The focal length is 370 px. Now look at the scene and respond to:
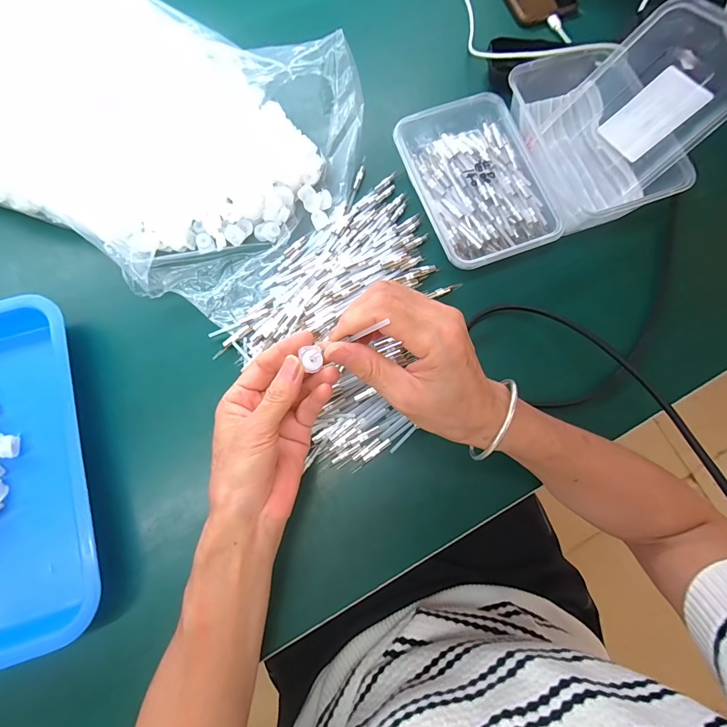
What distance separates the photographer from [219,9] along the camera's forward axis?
47.8cm

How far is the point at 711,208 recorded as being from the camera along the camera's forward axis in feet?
1.76

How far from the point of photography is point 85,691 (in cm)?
29.7

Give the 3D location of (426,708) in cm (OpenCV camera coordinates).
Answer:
(4.4, 24.1, 26.0)

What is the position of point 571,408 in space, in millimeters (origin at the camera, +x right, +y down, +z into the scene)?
(198, 43, 352)

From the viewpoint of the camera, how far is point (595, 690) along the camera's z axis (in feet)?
0.77

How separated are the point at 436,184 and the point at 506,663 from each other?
0.41 metres

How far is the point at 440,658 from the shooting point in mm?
313

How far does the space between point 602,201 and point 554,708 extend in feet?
1.44

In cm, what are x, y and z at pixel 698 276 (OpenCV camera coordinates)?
(54.7, -14.2, 60.7)

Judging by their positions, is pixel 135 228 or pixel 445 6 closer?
pixel 135 228

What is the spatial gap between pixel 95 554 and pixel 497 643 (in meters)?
0.33

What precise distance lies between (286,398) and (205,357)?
140 mm

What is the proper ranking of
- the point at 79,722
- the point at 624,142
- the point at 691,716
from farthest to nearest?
the point at 624,142, the point at 79,722, the point at 691,716

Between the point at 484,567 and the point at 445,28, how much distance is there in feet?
2.15

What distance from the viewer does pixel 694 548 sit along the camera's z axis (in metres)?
0.27

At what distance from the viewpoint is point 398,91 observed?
17.00 inches

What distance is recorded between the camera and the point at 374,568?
1.029 ft

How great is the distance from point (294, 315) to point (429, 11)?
438 mm

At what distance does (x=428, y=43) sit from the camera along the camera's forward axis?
45.0 cm

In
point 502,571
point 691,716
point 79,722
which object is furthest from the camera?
point 502,571

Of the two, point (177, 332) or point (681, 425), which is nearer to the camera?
point (681, 425)

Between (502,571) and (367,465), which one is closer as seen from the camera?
(367,465)
